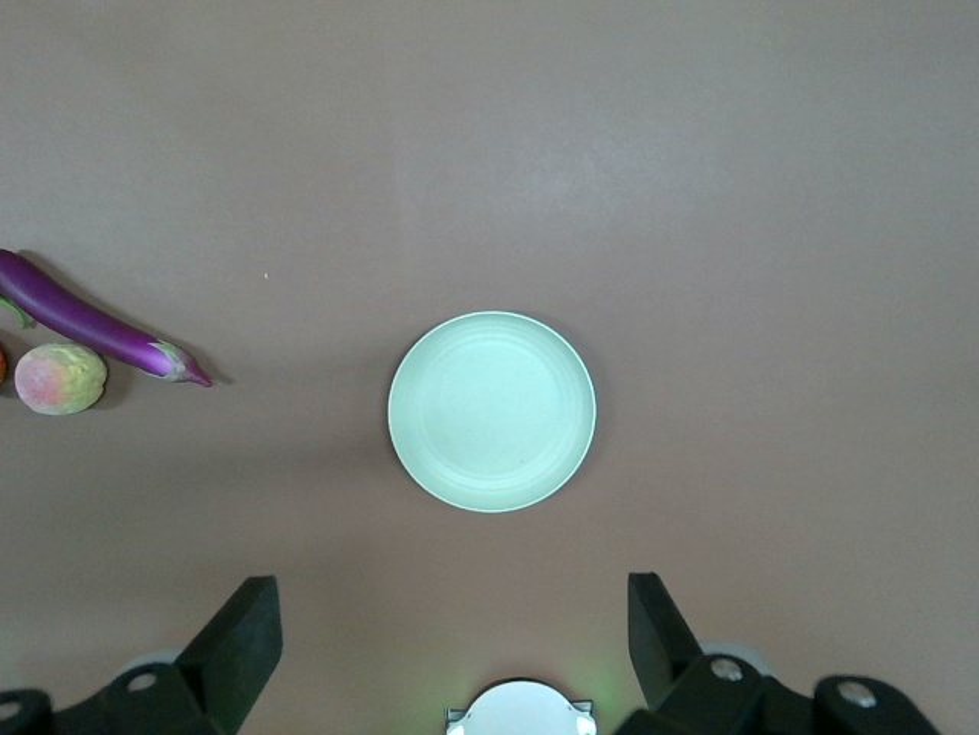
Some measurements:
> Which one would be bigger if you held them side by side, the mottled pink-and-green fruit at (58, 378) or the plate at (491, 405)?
plate
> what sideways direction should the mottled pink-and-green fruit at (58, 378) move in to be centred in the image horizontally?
right
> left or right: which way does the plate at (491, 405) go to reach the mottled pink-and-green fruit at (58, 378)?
left
